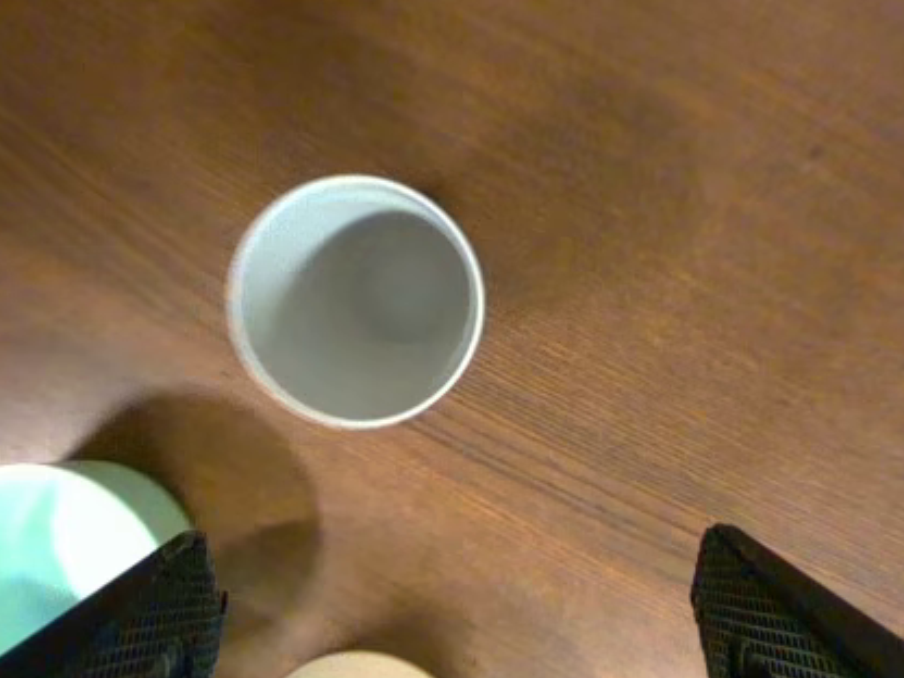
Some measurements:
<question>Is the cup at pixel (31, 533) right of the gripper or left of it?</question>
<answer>left</answer>
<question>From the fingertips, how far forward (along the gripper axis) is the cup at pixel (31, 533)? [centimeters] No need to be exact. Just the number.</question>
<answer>18</answer>
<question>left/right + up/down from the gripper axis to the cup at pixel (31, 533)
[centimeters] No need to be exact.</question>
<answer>20 left, 16 down</answer>
